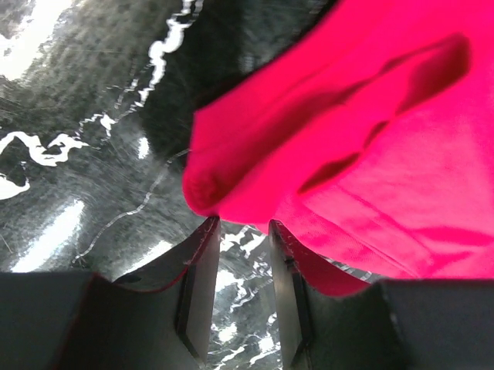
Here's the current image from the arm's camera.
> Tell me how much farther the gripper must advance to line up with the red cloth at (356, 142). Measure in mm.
28 millimetres
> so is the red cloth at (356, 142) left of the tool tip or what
no
